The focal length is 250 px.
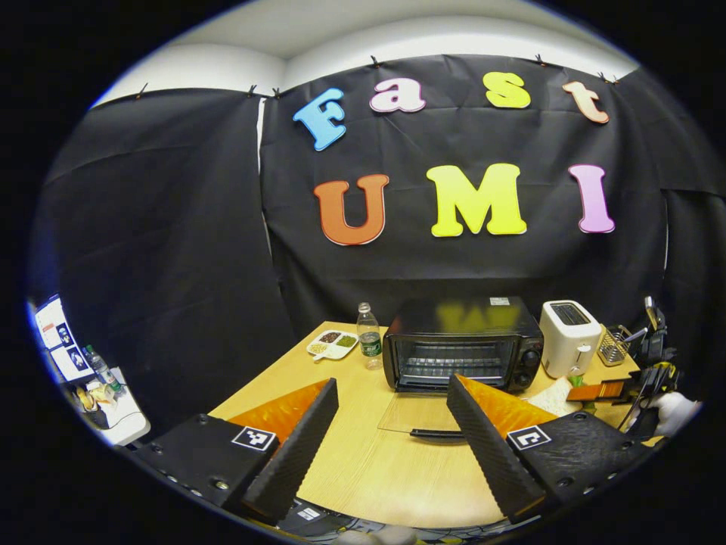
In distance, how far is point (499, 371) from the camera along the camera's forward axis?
0.45m

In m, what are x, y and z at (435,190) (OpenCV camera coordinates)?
(0.255, -0.343, 0.806)

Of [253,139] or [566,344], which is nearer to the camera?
[566,344]

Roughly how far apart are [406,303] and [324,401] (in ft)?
1.74

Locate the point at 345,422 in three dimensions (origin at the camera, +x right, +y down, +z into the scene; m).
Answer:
(-0.053, 0.379, 0.443)

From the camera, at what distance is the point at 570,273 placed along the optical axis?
0.64 metres

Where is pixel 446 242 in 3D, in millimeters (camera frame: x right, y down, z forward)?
(301, -125, 832)

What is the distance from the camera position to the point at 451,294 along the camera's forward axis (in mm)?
843

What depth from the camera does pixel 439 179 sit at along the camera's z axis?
79.0cm

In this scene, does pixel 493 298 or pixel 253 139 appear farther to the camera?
pixel 253 139

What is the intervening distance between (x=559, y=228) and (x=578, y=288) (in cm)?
27.3

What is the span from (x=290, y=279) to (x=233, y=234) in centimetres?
35.8

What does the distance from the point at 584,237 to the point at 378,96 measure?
1.04 meters

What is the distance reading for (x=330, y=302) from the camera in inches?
41.44

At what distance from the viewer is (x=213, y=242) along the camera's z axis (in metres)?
0.81

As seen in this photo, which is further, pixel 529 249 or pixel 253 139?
pixel 253 139

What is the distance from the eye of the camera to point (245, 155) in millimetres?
869

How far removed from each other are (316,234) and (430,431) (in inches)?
34.76

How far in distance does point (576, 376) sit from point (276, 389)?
2.572 feet

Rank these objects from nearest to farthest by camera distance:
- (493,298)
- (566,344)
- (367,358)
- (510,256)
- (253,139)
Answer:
1. (566,344)
2. (493,298)
3. (367,358)
4. (510,256)
5. (253,139)

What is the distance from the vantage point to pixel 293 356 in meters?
0.73

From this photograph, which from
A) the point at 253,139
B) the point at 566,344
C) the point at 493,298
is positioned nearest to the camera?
the point at 566,344

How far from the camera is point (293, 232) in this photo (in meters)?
1.01
